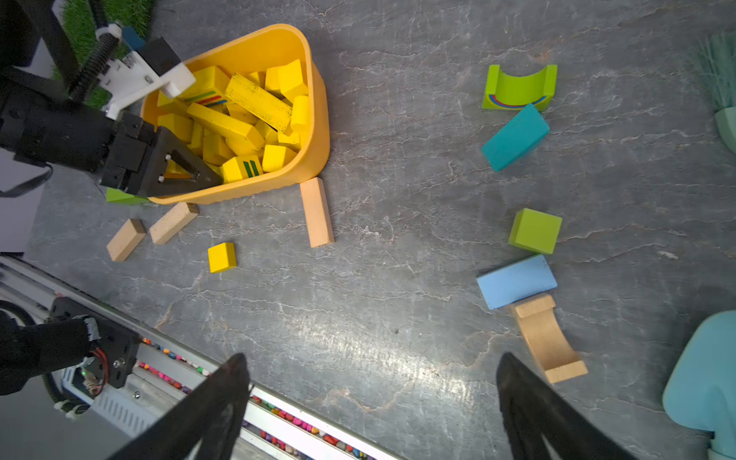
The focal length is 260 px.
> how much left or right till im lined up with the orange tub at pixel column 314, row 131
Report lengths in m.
From here, 0.058 meters left.
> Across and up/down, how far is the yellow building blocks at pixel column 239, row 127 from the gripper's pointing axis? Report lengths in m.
It's 0.154 meters left and 0.047 meters up in the gripper's frame.
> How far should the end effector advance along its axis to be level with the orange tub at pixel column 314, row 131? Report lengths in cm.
21.0 centimeters.
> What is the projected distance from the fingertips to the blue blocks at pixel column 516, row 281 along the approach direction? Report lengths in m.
Roughly 0.127 meters.
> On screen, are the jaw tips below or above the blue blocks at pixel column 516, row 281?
In the photo, the jaw tips are below the blue blocks at pixel column 516, row 281.
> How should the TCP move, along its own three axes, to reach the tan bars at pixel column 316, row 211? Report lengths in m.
Using the gripper's own axes, the move from the fingertips to the tan bars at pixel column 316, row 211 is 0.063 meters left, 0.034 meters down and 0.210 meters forward.
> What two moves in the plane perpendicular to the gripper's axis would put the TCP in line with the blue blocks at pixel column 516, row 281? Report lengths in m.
The sideways and vertical offset from the gripper's axis to the blue blocks at pixel column 516, row 281 is 0.132 meters right and 0.060 meters down.
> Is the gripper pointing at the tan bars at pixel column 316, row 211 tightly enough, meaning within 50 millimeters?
no
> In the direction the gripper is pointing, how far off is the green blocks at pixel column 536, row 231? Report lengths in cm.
13.5 centimeters in the pointing direction.
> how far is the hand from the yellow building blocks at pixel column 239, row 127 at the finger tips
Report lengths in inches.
roughly 11.7 inches
